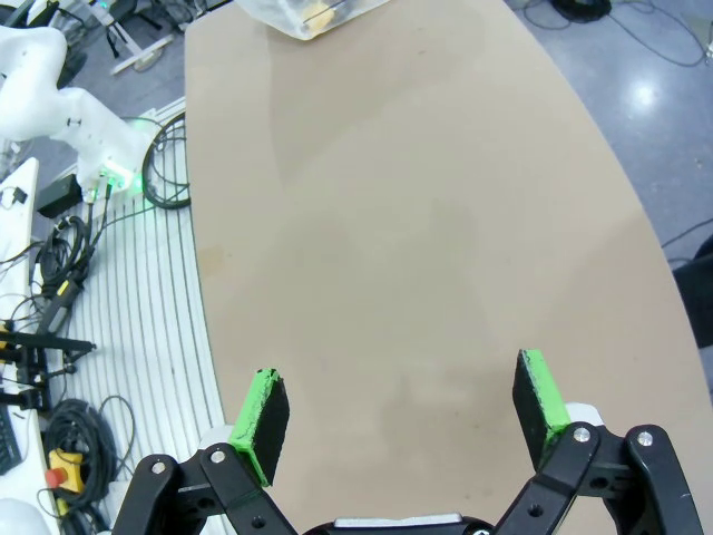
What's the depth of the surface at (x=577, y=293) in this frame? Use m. 0.323 meters.
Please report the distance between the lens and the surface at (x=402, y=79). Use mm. 448 millimeters.
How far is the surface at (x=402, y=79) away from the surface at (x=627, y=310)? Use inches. 14.0 inches.
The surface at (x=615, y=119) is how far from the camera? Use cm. 103.4 centimeters.
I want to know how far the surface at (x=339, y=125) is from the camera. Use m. 0.451 meters.
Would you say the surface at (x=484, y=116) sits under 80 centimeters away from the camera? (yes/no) Yes.
